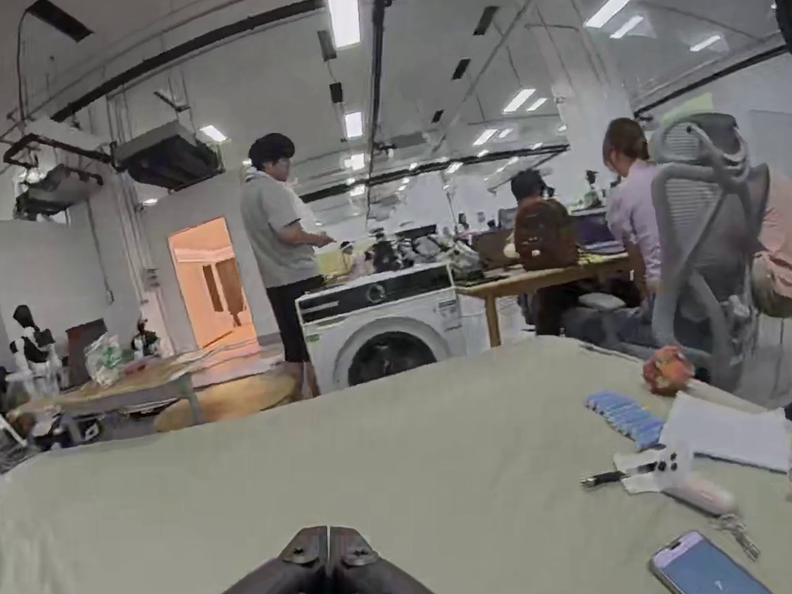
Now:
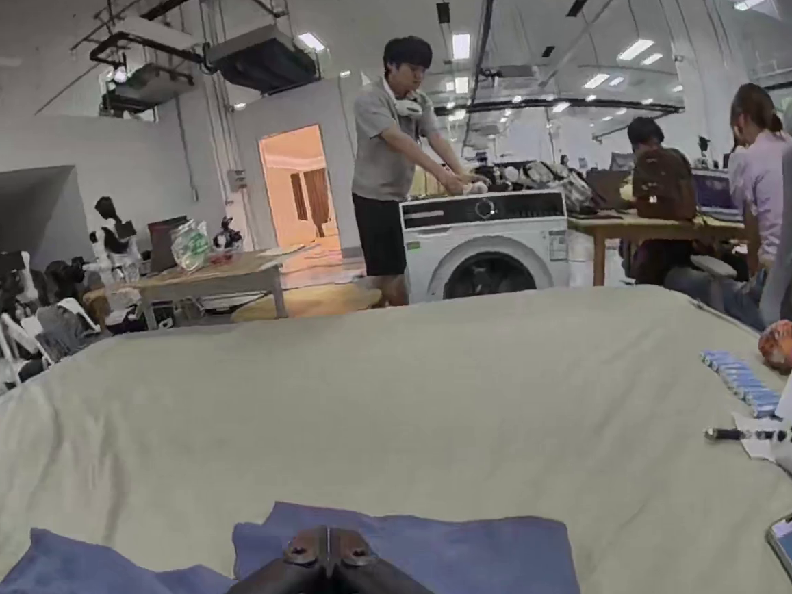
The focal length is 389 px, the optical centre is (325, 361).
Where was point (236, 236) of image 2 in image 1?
[152, 337]
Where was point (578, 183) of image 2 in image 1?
[463, 251]
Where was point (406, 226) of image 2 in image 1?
[305, 320]
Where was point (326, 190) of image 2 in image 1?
[238, 279]
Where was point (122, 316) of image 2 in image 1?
[47, 428]
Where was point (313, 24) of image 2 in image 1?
[215, 115]
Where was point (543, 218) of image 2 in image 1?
[432, 292]
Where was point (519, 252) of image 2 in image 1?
[414, 328]
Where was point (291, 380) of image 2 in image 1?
[204, 491]
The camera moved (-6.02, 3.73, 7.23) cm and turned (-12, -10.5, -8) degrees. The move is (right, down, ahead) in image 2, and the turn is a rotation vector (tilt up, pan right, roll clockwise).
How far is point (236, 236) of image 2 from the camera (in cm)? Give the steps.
Match in image 1: (152, 337)
Lens distortion: too large to triangulate
Depth ≈ 394.8 cm
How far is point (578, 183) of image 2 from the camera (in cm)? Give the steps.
Match in image 1: (463, 251)
Lens distortion: too large to triangulate
Depth ≈ 122.9 cm
